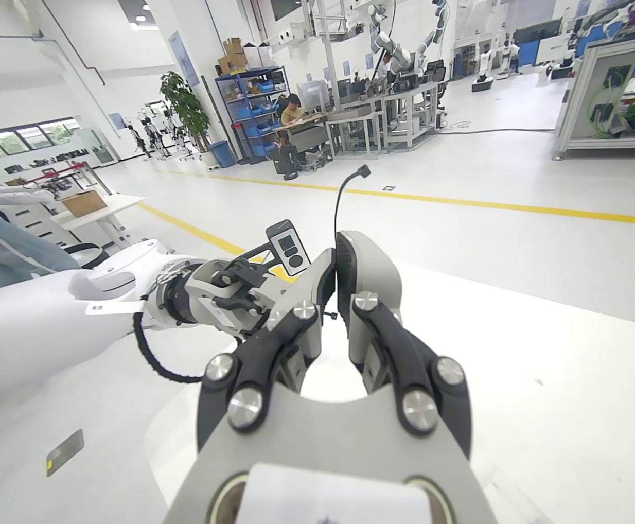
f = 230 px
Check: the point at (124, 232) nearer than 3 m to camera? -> Yep
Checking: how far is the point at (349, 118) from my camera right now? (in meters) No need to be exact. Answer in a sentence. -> The estimated depth of the point at (349, 118) from the camera is 3.6 m.
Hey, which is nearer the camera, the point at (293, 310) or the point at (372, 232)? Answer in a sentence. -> Looking at the point at (293, 310) and the point at (372, 232), what sits nearer the lens is the point at (293, 310).
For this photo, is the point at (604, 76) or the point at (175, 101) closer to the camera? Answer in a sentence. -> Of the point at (175, 101) and the point at (604, 76), the one nearer the lens is the point at (604, 76).
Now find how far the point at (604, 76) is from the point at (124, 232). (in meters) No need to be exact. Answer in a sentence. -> The Euclidean distance from the point at (124, 232) to the point at (604, 76) measures 4.6 m.
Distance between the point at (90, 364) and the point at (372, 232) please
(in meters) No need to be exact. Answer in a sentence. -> As the crow flies, the point at (90, 364) to the point at (372, 232) is 2.1 m.
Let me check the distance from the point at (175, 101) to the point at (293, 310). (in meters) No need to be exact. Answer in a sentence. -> The actual distance between the point at (175, 101) and the point at (293, 310) is close to 6.2 m.
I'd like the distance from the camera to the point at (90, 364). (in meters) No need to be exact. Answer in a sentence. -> From the viewpoint of this photo, the point at (90, 364) is 1.6 m away.
